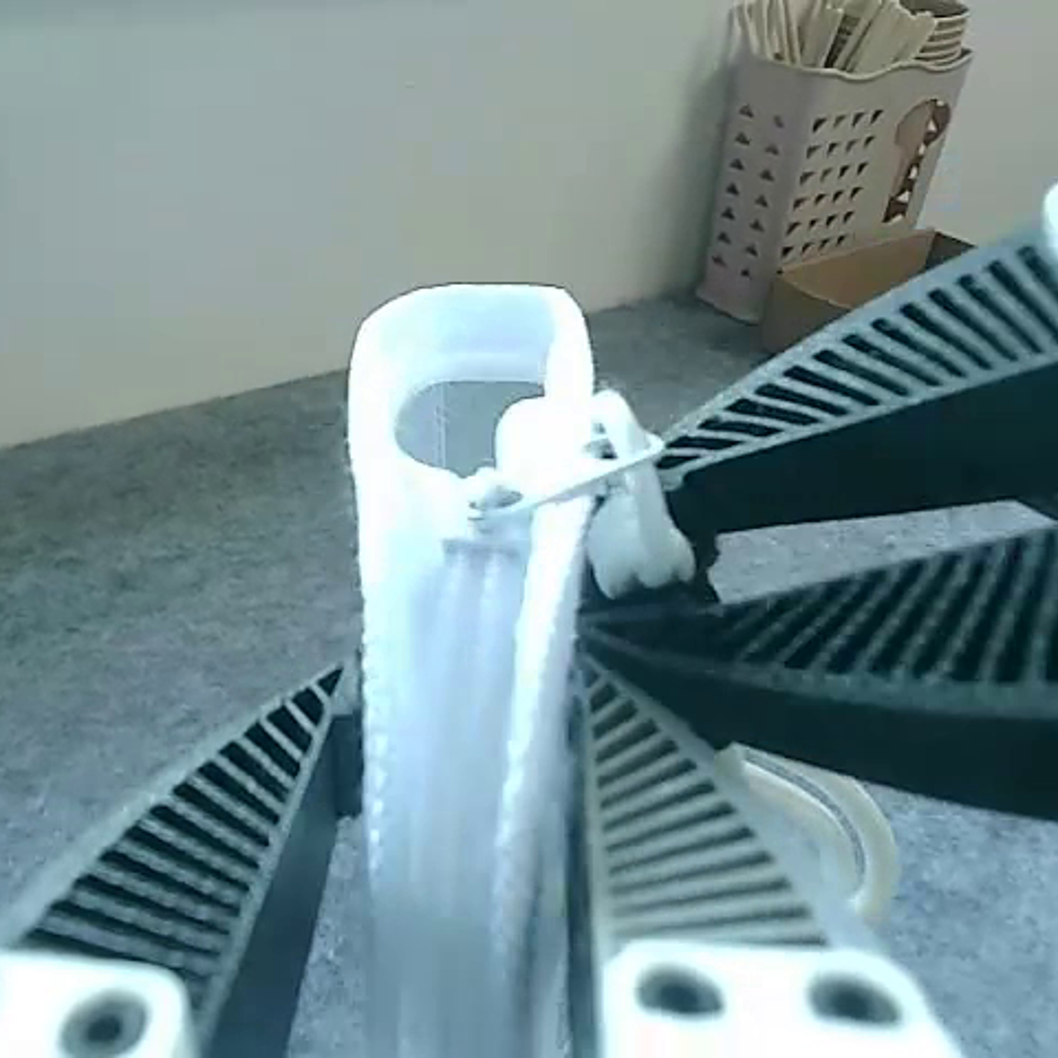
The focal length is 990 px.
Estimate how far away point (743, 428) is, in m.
0.138
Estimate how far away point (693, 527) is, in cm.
14.0
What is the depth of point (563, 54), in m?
0.635
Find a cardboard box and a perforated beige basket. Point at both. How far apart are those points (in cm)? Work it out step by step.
Cardboard box: at (816, 292), depth ~ 70.9 cm
Perforated beige basket: at (829, 155), depth ~ 68.4 cm
Difference across the image ~ 8.7 cm
Depth difference = 70.9 - 68.4 = 2.5 cm
Straight-line distance = sqrt(difference across the image**2 + depth difference**2) = sqrt(8.7**2 + 2.5**2) = 9.1 cm
